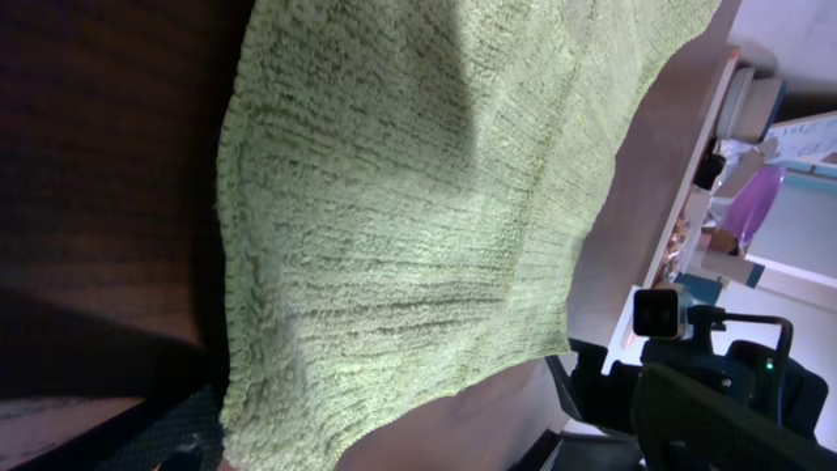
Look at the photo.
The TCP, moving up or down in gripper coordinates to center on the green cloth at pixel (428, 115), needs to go 5.0 cm up.
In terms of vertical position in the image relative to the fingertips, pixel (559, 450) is further down.
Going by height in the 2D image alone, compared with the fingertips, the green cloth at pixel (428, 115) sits higher.
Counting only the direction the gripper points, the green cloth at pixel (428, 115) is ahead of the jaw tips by 5.3 cm.
